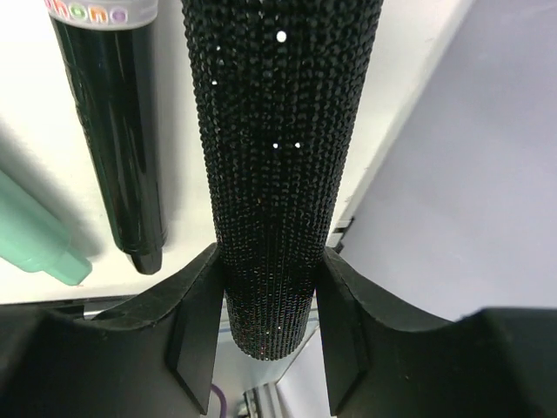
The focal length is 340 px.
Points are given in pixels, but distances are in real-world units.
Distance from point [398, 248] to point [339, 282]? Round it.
around 22 cm
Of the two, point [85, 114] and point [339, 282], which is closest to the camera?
point [339, 282]
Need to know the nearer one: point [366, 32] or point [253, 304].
point [366, 32]
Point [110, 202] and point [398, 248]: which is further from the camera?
point [398, 248]
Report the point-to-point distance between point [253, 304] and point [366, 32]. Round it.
around 8 cm
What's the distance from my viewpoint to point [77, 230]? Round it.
around 21 cm
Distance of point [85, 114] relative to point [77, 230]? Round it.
around 11 cm
